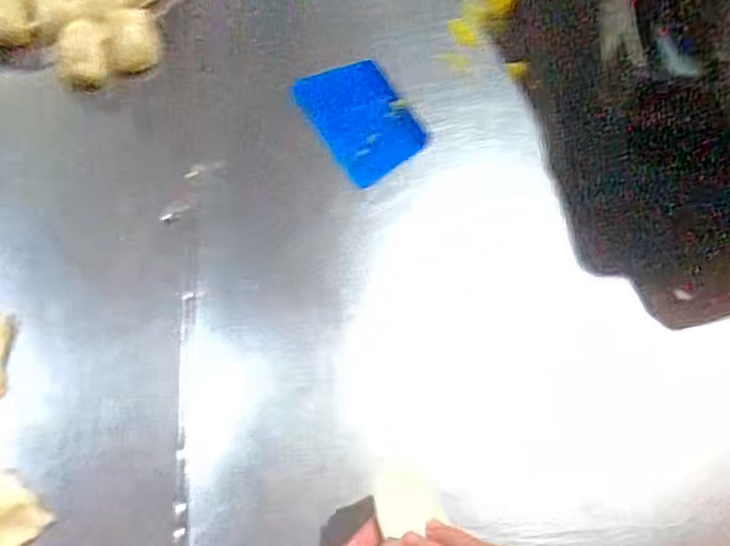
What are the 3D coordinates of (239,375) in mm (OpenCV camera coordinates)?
(-103, 84, 525)

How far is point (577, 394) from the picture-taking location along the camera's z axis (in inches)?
22.02

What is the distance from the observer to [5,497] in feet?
1.476

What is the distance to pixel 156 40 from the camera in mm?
617

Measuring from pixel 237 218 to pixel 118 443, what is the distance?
21.0 centimetres

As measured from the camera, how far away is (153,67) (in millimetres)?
610

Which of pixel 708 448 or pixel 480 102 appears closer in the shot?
pixel 708 448

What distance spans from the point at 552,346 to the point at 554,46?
0.953ft

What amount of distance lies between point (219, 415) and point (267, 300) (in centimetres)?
10.6

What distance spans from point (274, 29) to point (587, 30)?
0.296 meters

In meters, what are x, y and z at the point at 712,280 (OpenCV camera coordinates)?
(0.290, 0.007, 0.534)

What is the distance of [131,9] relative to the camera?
2.033 feet

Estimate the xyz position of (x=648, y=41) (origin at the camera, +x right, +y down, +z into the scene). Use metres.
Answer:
(0.244, -0.200, 0.551)

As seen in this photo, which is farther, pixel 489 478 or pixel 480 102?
pixel 480 102

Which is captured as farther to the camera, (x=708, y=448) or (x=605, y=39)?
(x=605, y=39)

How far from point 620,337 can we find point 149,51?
0.510 meters

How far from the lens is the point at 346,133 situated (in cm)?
60.5

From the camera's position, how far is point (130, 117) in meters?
0.593

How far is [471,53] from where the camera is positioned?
2.100 feet

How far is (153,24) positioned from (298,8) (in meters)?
0.141

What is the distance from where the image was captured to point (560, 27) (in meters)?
0.612
